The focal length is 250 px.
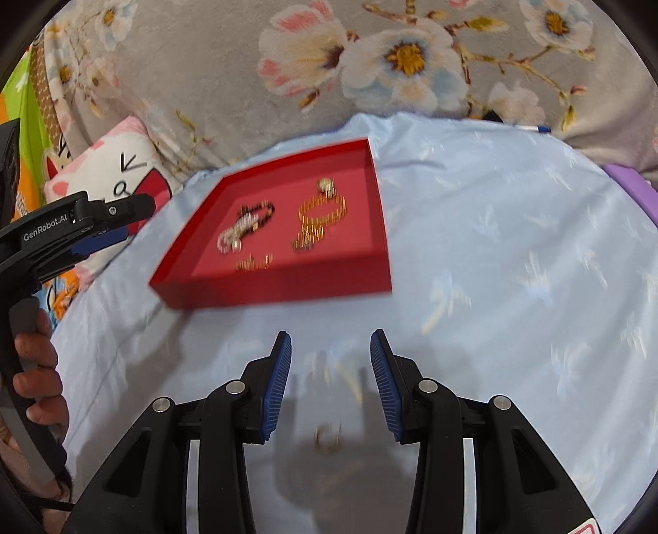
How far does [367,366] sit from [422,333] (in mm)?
45

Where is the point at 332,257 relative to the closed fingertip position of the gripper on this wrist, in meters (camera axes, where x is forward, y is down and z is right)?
(0.043, -0.049, 0.000)

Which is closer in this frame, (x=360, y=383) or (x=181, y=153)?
(x=360, y=383)

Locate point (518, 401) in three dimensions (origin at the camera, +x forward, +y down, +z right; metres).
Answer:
(0.112, 0.078, 0.118)

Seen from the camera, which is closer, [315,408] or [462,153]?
[315,408]

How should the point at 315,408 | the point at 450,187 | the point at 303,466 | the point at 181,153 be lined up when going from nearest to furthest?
the point at 303,466
the point at 315,408
the point at 450,187
the point at 181,153

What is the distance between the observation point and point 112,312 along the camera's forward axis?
29.2 centimetres

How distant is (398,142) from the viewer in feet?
1.099

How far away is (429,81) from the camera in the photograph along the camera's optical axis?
0.321 meters

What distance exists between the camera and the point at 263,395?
75 millimetres

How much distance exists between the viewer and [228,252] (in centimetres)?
30.0

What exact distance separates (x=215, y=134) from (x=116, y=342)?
468 mm

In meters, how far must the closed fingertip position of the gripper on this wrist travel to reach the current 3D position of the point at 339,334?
0.057

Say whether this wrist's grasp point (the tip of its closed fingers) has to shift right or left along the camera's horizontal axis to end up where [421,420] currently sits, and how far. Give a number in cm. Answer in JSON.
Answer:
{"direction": "right", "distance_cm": 2.6}

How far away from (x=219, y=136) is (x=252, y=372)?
568 mm

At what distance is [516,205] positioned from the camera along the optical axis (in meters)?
0.224

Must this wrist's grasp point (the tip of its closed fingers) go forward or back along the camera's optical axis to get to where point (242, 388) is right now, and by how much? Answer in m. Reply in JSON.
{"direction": "back", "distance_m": 0.055}

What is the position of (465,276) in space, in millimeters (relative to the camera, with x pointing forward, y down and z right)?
(189, 0, 111)

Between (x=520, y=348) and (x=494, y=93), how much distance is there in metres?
0.442

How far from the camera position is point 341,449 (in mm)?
128

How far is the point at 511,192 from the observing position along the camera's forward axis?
0.762ft

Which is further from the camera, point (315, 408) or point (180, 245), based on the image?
point (180, 245)

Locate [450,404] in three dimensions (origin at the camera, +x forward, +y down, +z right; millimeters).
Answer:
(64, 39, 37)

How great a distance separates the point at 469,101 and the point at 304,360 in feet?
1.618

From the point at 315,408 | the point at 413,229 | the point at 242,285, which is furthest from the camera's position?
the point at 413,229

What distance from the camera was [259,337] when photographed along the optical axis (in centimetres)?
20.1

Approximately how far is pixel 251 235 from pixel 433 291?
22.8cm
